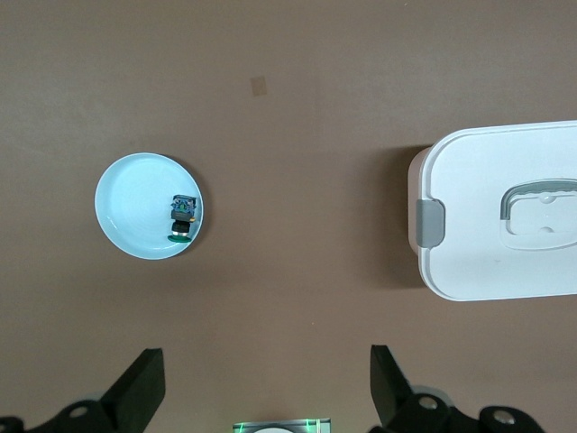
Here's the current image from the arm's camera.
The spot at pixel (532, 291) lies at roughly 49 cm from the camera.
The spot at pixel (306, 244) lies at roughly 63 cm from the camera.
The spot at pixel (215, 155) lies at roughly 60 cm from the camera.
